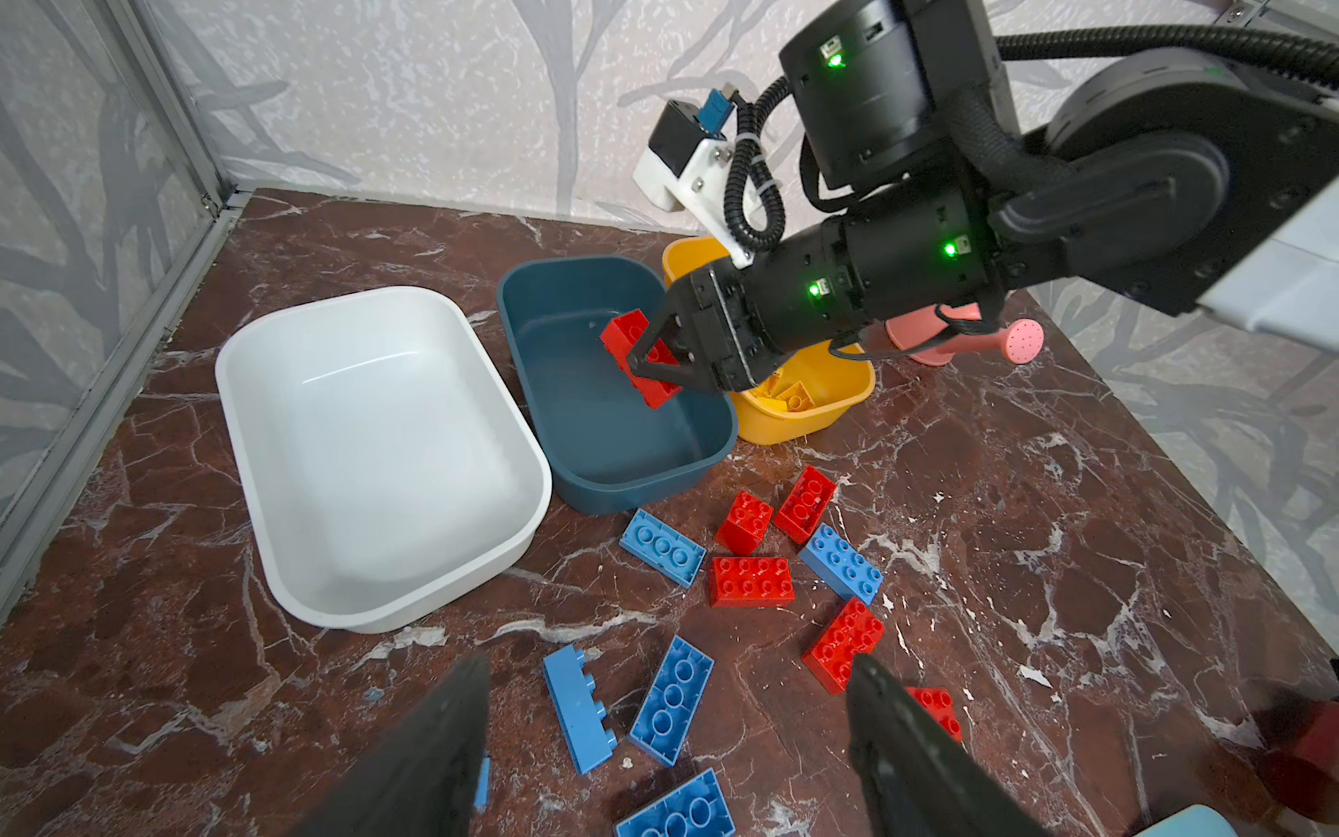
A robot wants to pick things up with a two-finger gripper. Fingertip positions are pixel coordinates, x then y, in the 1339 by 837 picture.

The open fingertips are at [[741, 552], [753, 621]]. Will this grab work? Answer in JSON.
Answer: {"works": false, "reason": "blocked"}

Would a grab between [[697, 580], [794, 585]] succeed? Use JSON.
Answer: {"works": true}

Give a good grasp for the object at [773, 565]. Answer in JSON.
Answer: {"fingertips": [[699, 608], [792, 574]]}

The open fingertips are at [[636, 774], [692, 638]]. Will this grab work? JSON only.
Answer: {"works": true}

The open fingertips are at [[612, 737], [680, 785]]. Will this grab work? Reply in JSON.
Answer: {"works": false, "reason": "blocked"}

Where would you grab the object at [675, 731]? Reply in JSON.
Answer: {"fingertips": [[638, 681], [702, 725]]}

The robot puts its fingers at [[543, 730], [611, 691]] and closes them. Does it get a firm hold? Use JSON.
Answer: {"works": true}

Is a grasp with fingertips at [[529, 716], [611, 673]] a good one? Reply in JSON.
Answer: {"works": true}

